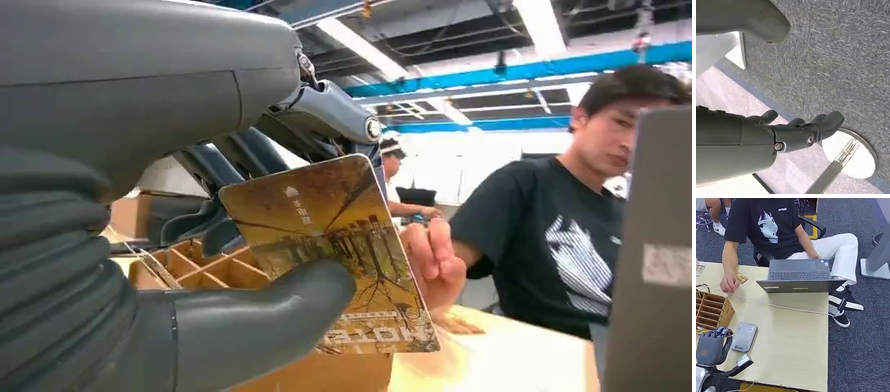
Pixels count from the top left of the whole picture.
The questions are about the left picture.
Seen from the camera, pixel column 153, row 236 lies at a depth of 73.7 centimeters.
